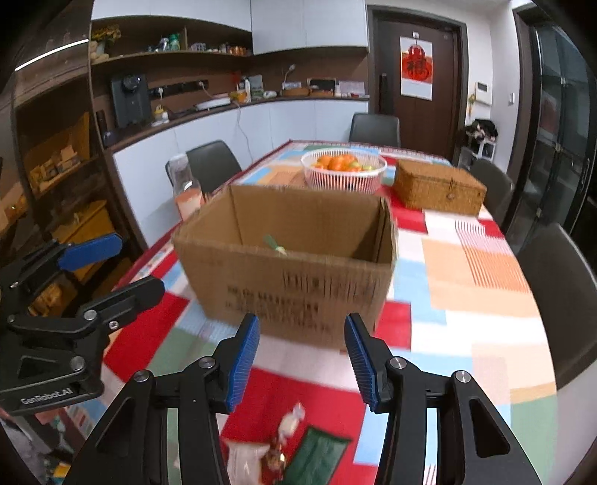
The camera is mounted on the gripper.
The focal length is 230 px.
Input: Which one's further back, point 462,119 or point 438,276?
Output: point 462,119
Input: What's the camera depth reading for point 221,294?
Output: 256 mm
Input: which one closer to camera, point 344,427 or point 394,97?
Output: point 344,427
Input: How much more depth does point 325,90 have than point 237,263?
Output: 1502 mm
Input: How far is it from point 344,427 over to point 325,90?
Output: 2305 mm
